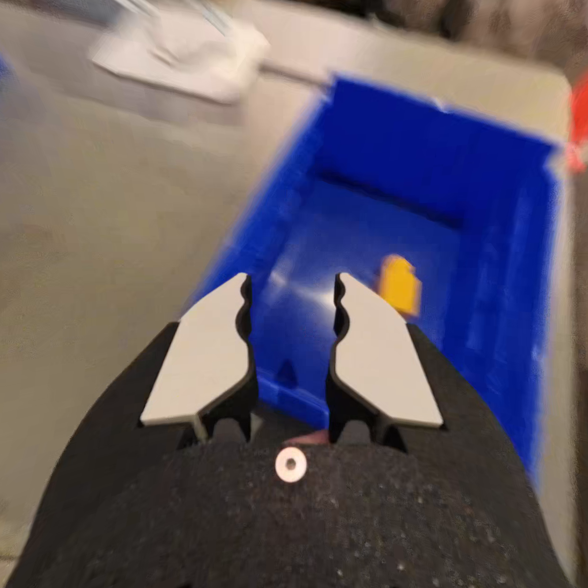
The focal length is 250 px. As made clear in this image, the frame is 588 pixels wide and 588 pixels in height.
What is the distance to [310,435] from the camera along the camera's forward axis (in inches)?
8.46

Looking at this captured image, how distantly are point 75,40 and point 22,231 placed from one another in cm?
35.2

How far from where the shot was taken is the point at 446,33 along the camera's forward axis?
1.586 m

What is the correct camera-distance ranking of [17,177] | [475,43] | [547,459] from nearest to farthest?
[547,459] < [17,177] < [475,43]

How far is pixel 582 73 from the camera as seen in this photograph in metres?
1.502

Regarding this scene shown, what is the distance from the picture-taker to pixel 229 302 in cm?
10.1

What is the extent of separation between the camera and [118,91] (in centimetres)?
36.5

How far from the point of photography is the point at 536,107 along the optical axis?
1.215 feet

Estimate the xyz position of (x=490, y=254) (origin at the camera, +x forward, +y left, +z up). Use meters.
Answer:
(0.235, -0.187, 0.038)

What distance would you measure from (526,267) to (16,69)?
708 mm

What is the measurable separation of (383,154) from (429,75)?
245 millimetres

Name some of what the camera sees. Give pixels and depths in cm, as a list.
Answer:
- blue bin (496, 242): 23.5 cm

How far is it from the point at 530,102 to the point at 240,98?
17.22 inches

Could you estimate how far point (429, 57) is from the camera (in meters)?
0.401

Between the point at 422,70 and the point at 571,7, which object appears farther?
the point at 571,7

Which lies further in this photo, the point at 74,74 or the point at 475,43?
the point at 475,43

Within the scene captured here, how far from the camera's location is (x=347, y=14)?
1.401m

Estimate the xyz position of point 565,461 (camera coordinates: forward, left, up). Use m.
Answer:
(0.225, -0.247, -0.153)
